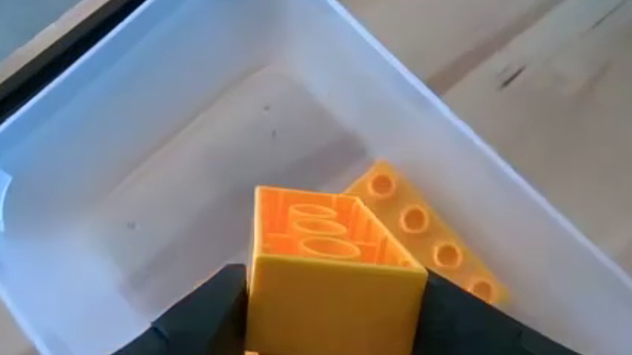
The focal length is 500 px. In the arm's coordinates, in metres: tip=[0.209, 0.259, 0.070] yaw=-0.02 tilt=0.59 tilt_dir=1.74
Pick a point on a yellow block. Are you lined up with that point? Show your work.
Yellow block: pixel (335, 279)
Where the gripper would land: (327, 290)
Offset right in the image ≈ 0.002 m
Offset up in the image ≈ 0.001 m
Image right, in the arm's axes = (cos(yaw), sin(yaw)) = (cos(-0.02), sin(-0.02)) = (1.000, -0.020)
Image up, in the arm's axes = (-sin(yaw), cos(yaw)) = (0.020, 1.000)
Move = offset right × image right + offset up × image up = 0.002 × (1.000, -0.020) + 0.001 × (0.020, 1.000) = (0.002, 0.001) m
Target = tip + move = (0.209, 0.259) + (0.002, 0.001) = (0.211, 0.260) m
Distance to move = √(0.002² + 0.001²) = 0.002 m
Lined up (within 0.02 m)? 0.002 < 0.02, so yes
